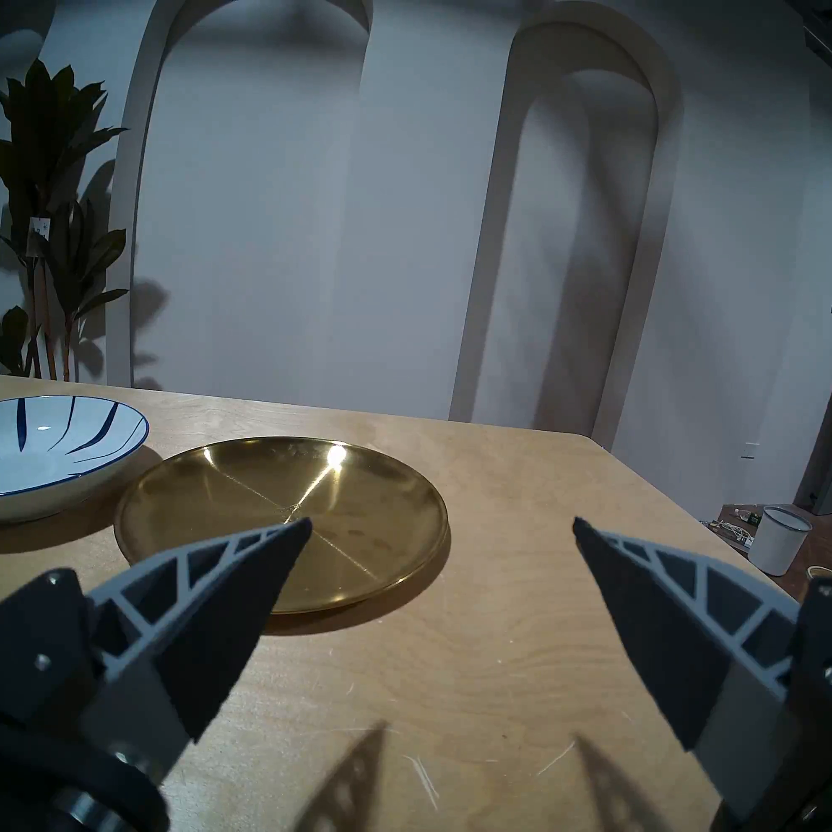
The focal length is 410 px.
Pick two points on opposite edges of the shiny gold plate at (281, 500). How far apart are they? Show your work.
True size ≈ 21.5 cm
Edges: (113, 530), (451, 530)
Apparent size = 451 - 113 = 338 px
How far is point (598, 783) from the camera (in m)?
0.143
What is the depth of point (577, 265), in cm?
177.8
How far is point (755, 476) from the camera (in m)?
2.448
